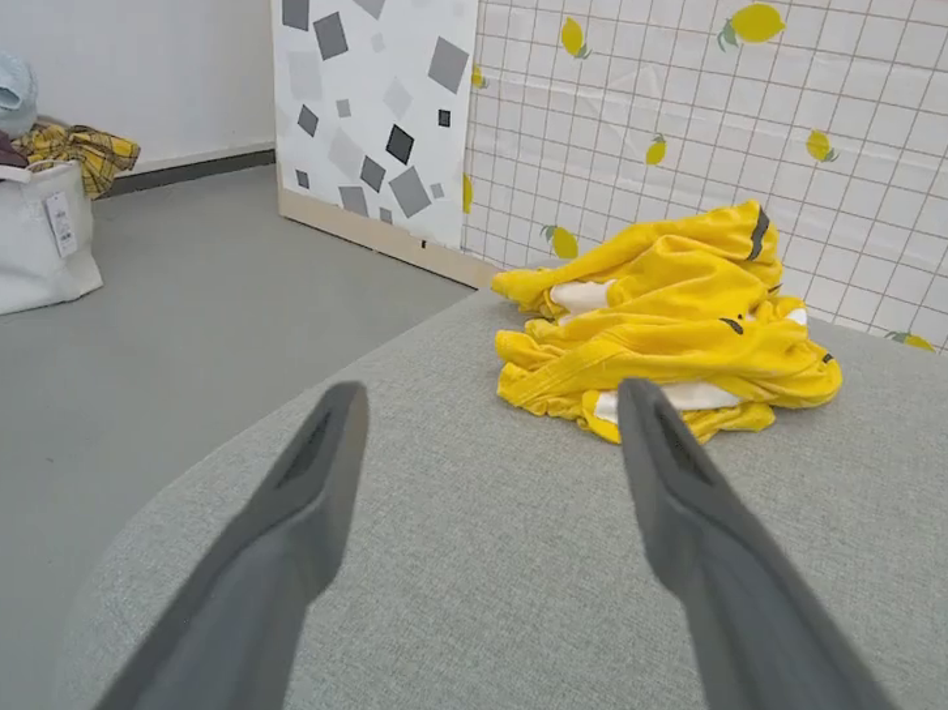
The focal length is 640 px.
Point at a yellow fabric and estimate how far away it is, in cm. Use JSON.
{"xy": [700, 324], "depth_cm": 33.0}
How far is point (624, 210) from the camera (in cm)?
107.5
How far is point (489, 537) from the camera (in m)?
0.287
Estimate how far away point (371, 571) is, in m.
0.272
